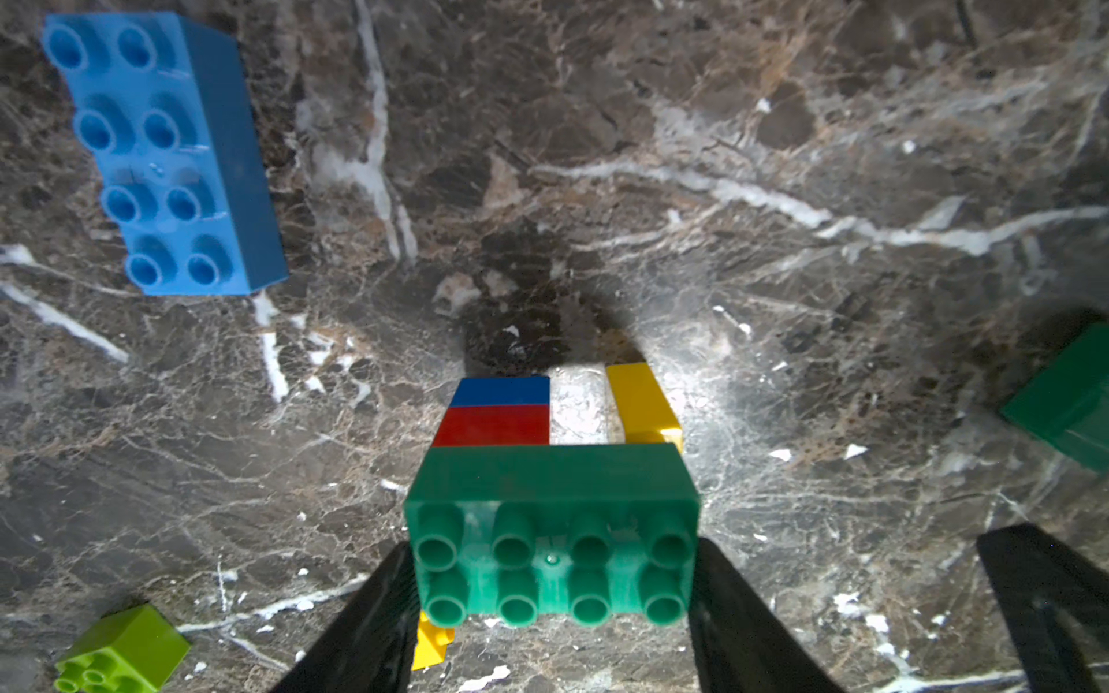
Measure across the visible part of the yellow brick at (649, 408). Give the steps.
Physical span: about 1.6 cm
Edge pixels: (619, 417), (669, 403)
Span in the image = sqrt((669 - 619)^2 + (417 - 403)^2) = 52 px
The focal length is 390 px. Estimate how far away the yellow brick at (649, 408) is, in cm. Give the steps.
Distance = focal length * physical span / span in the image = 390 * 1.6 / 52 = 12.0 cm
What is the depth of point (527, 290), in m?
0.13
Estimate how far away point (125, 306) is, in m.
0.13
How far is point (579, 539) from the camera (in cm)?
7.8
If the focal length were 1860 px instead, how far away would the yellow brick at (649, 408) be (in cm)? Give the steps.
Distance = focal length * physical span / span in the image = 1860 * 1.6 / 52 = 57.2 cm
